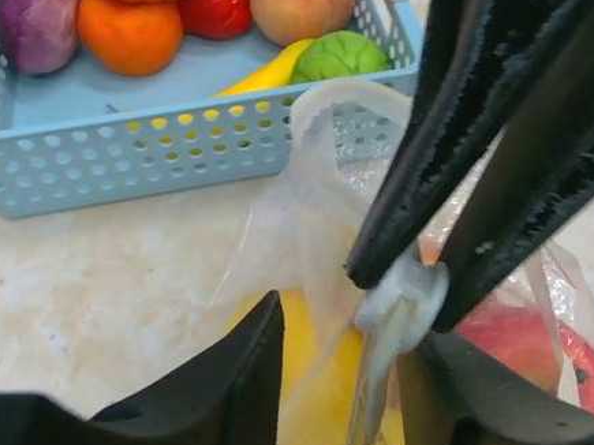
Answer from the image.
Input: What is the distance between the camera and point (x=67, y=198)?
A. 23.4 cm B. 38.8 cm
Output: B
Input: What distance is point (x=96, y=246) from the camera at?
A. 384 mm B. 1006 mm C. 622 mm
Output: A
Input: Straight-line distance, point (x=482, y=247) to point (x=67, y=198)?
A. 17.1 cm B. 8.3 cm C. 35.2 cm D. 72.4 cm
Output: C
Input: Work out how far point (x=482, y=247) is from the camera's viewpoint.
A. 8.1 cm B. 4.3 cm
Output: A
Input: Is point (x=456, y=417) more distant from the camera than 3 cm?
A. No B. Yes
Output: B
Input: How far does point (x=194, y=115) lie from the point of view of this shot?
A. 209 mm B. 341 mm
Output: B
